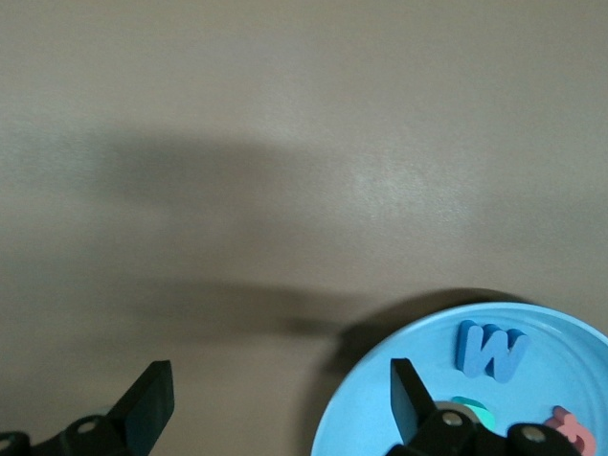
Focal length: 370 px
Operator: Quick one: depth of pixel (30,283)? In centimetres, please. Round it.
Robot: 20 centimetres
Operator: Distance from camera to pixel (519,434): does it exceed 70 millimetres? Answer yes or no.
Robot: yes
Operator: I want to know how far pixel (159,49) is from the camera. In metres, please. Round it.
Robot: 0.19 metres
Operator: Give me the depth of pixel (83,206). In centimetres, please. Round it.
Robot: 20 centimetres
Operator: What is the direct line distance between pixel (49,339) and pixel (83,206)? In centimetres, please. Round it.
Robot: 8 centimetres
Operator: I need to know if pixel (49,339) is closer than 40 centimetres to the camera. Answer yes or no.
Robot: yes
